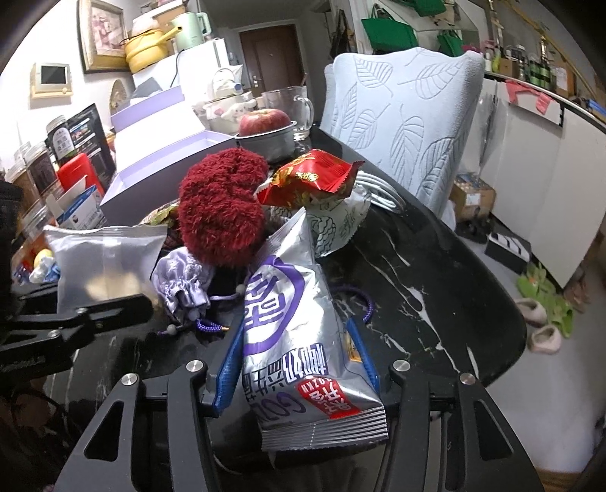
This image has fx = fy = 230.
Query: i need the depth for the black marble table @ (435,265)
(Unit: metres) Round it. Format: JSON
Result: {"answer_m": 0.15}
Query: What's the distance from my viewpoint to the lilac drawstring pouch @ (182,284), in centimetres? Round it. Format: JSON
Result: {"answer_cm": 13}
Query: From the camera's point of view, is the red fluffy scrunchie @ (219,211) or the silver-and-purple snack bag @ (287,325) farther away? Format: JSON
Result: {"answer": "red fluffy scrunchie"}
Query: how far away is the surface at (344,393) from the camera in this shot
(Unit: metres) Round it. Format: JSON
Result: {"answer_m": 0.06}
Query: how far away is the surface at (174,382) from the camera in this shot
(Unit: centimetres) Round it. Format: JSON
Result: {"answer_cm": 6}
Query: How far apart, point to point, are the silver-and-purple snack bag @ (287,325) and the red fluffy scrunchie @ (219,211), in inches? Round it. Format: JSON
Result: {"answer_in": 3}
